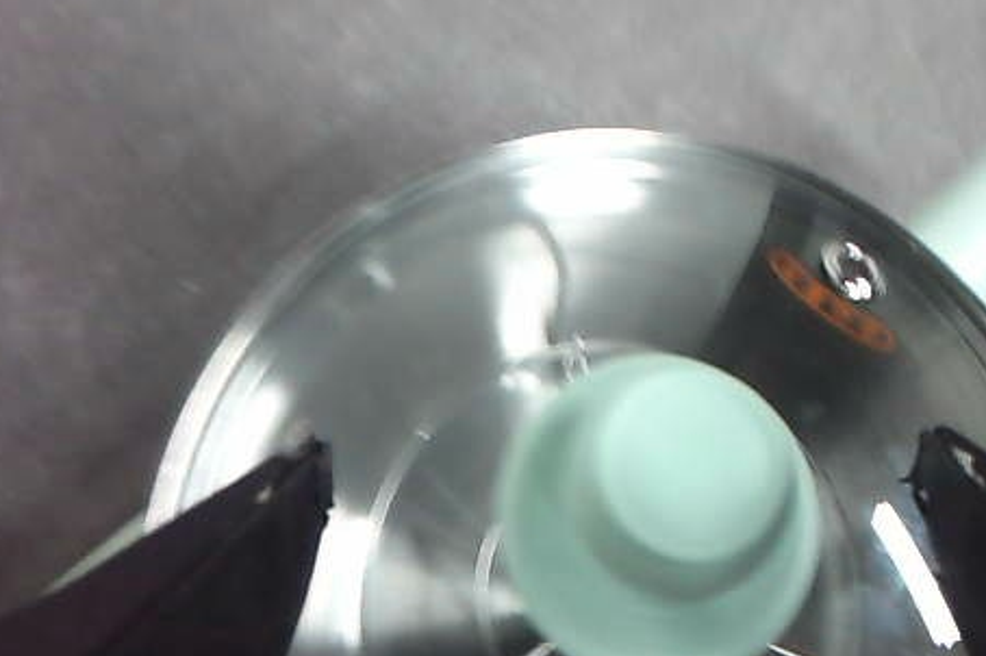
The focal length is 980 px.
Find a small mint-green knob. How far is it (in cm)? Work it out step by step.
Location: (656, 496)
Edge pixels: (543, 413), (776, 634)
Span in pixels = sqrt((776 - 543)^2 + (634 - 413)^2) = 321 px
Real span ≈ 4.6 cm
Depth = focal length * real span / span in pixels = 980 * 4.6 / 321 = 14.0 cm
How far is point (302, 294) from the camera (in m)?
0.178
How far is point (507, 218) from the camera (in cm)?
19.9
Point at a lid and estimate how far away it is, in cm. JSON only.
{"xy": [420, 333], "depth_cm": 19.6}
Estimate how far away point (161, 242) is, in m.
0.332
